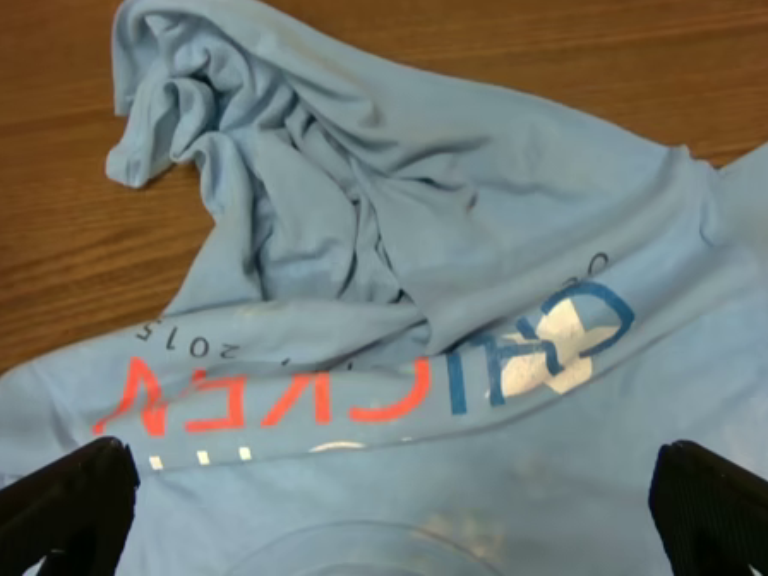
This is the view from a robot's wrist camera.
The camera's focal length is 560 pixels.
How far is it, along the gripper's heading, from the fingertips to the T-shirt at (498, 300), in cm? Answer in a sentence.
Answer: Along where the gripper points, the separation between its tips and the T-shirt is 21.5 centimetres.
Would lining up on the T-shirt mean heading right?
Answer: yes
